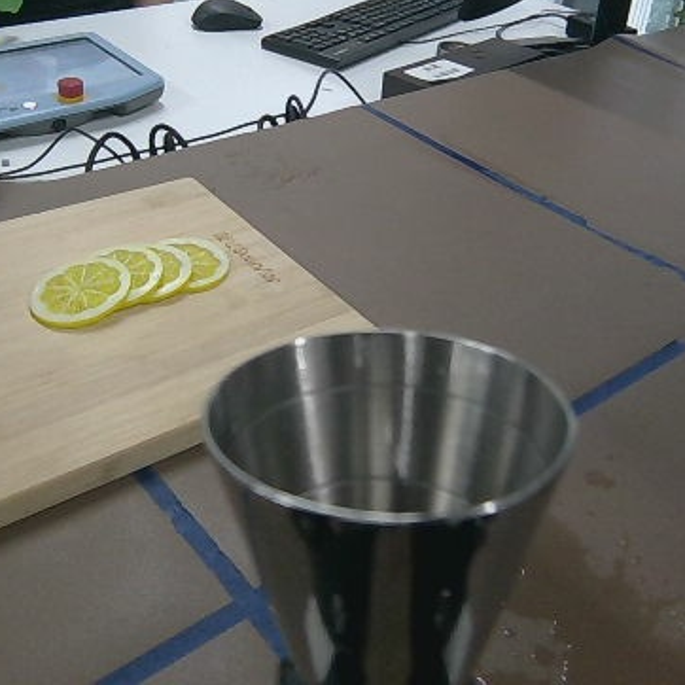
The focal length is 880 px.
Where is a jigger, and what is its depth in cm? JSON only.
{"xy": [392, 462], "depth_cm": 14.7}
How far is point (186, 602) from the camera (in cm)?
36.6
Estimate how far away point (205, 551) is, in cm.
38.9
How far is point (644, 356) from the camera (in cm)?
53.1
